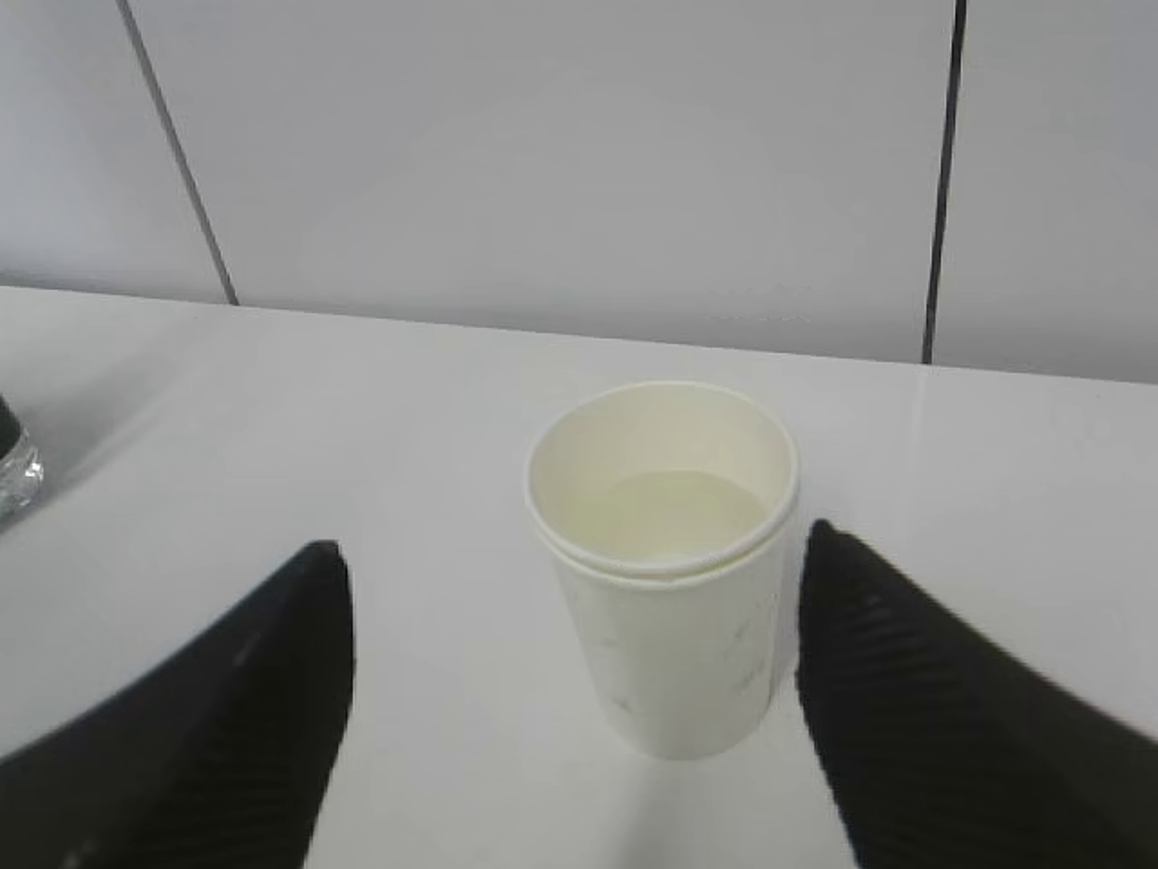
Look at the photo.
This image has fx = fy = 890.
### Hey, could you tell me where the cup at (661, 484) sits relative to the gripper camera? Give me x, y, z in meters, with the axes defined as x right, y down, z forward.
(0.024, 0.025, 0.273)

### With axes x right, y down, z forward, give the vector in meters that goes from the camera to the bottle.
(-0.258, 0.032, 0.413)

